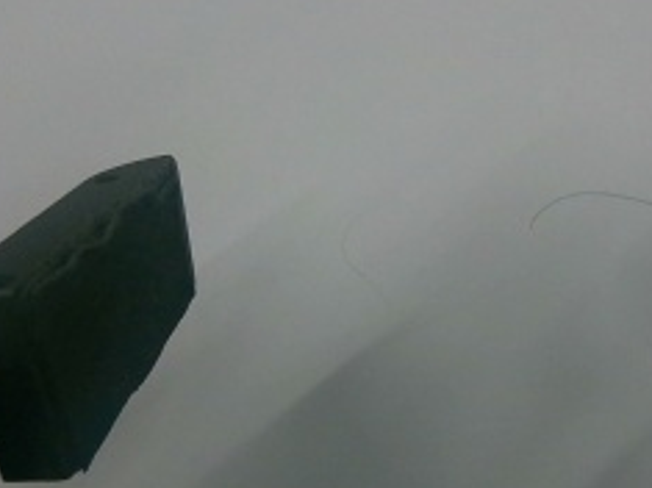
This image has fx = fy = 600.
Depth estimate for the blurred white sheet at (412,48), please. Round it.

Its depth is about 17 centimetres.

Has the spot at pixel (473,40) got more than 30 centimetres of space between it and the camera?

nope

Which has the larger distance to the camera, the spot at pixel (12,356) or the spot at pixel (23,148)?

The spot at pixel (23,148) sits farther back.

distance camera the spot at pixel (398,106)
Round it.

The spot at pixel (398,106) sits about 16 centimetres away.

how far away is the blurred white sheet at (412,48) from the spot at pixel (450,298)
Round it.

That's roughly 8 centimetres.

Is the spot at pixel (539,464) at less than 7 centimetres from the camera?

nope

